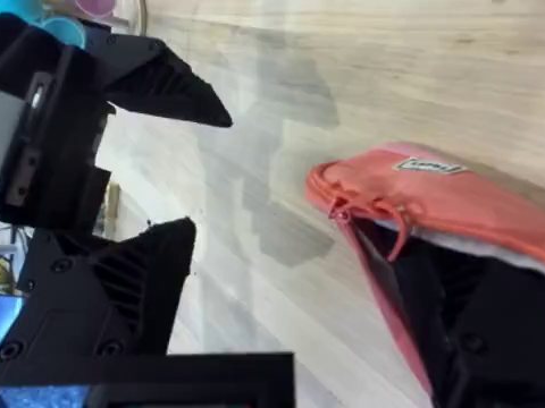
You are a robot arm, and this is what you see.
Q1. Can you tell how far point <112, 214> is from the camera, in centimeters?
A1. 71.1 cm.

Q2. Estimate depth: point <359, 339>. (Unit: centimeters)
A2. 32.1 cm.

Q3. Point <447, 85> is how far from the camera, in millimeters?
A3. 259 mm.

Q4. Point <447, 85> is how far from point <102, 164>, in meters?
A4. 0.642 m.

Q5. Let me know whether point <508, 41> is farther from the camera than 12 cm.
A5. Yes.

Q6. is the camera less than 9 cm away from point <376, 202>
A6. No.

